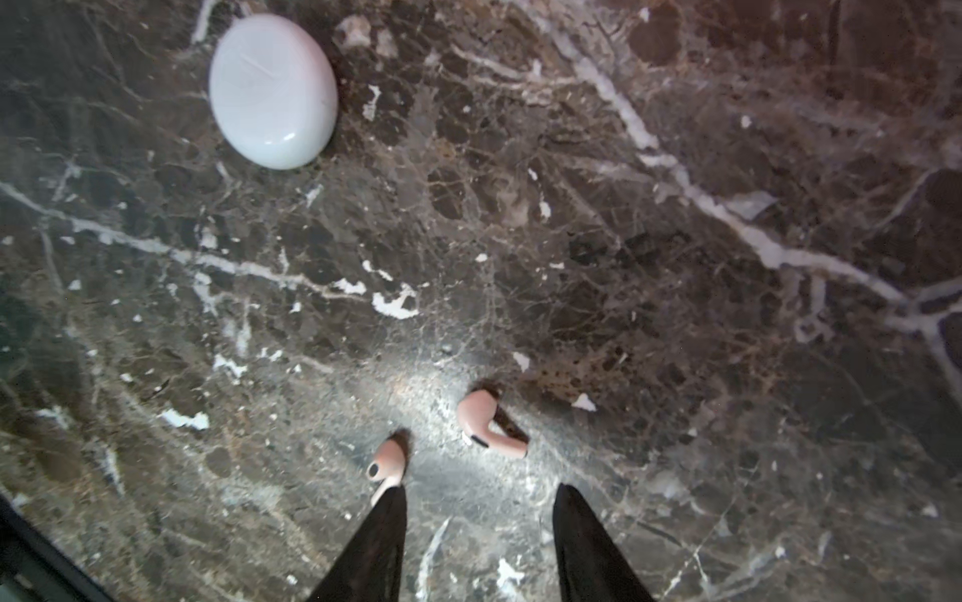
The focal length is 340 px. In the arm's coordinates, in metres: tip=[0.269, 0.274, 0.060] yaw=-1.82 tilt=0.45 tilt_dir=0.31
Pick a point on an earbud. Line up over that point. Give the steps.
Earbud: pixel (479, 406)
Going straight down, the gripper lands at: (497, 444)
Offset right in the picture: about -0.007 m
Offset up in the picture: about 0.013 m
Picture right, in the arm's axes = (cos(yaw), sin(yaw)) = (cos(-1.82), sin(-1.82)) = (-0.247, -0.969)
Picture up, in the arm's axes = (-sin(yaw), cos(yaw)) = (0.969, -0.247)
Move = offset right * picture right + offset up * picture up = -0.007 * (-0.247, -0.969) + 0.013 * (0.969, -0.247) = (0.014, 0.004) m
Target = tip + move = (0.269, 0.274) + (0.014, 0.004) = (0.283, 0.278) m
Length of the move = sqrt(0.014^2 + 0.004^2) = 0.015 m
Lined up already (within 0.02 m)? 0.015 < 0.02, so yes
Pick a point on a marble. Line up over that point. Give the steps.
Marble: pixel (245, 318)
Going straight down, the gripper lands at: (497, 444)
Offset right in the picture: about -0.124 m
Offset up in the picture: about 0.042 m
Picture right, in the arm's axes = (cos(yaw), sin(yaw)) = (cos(-1.82), sin(-1.82)) = (-0.247, -0.969)
Picture up, in the arm's axes = (-sin(yaw), cos(yaw)) = (0.969, -0.247)
Move = offset right * picture right + offset up * picture up = -0.124 * (-0.247, -0.969) + 0.042 * (0.969, -0.247) = (0.071, 0.110) m
Target = tip + move = (0.269, 0.274) + (0.071, 0.110) = (0.340, 0.384) m
Length of the move = sqrt(0.071^2 + 0.110^2) = 0.131 m
Lined up already (within 0.02 m)? 0.131 >= 0.02, so no
